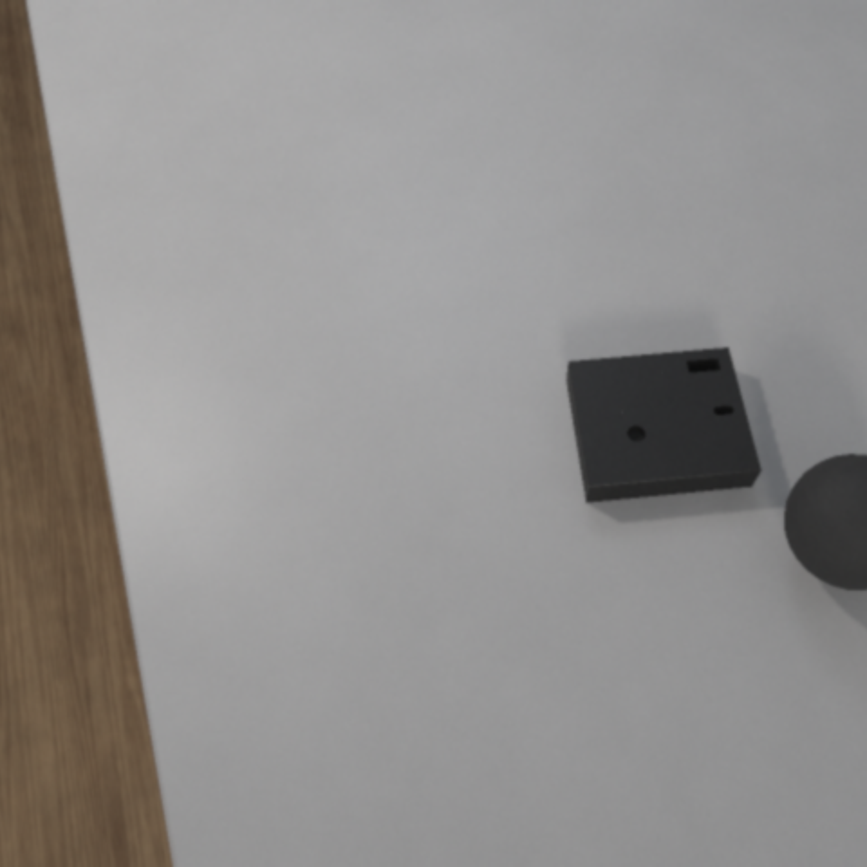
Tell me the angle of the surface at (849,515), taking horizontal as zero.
30°
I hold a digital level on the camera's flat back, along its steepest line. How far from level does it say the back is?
28°
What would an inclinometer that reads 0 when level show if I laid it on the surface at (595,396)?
0°
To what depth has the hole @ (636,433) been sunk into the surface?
5mm
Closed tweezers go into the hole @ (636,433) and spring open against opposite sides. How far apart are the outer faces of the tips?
8mm
